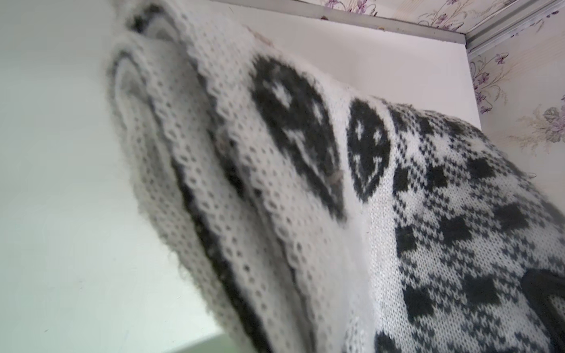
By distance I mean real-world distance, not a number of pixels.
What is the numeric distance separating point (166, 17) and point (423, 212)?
7.76 inches

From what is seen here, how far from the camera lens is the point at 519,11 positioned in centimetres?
45.3

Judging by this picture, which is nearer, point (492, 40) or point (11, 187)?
point (11, 187)

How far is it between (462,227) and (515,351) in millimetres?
86

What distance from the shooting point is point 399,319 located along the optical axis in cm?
18.7

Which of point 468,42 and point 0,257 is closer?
point 0,257

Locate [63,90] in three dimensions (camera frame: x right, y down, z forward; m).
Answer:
(-0.190, -0.071, 0.265)

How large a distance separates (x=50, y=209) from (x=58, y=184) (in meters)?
0.020

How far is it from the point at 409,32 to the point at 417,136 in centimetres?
34.2

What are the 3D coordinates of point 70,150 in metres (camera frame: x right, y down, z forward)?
(-0.181, -0.020, 0.259)

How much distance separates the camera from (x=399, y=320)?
187 millimetres

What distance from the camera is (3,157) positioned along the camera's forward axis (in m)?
0.245

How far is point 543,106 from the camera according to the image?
46.7 centimetres

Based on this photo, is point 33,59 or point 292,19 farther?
point 292,19

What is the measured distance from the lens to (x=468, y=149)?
211mm

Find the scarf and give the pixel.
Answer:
(348, 198)

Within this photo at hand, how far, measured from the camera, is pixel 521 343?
167mm

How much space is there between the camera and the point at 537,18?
17.81 inches
